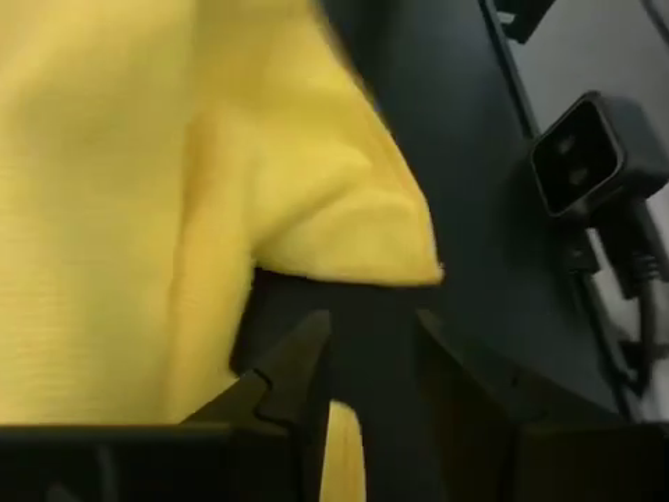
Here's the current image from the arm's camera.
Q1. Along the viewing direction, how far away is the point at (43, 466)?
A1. roughly 0.035 m

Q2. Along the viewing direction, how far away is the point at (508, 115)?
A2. roughly 0.244 m

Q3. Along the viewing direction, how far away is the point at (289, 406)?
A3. roughly 0.062 m

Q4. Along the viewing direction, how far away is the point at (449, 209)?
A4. roughly 0.204 m

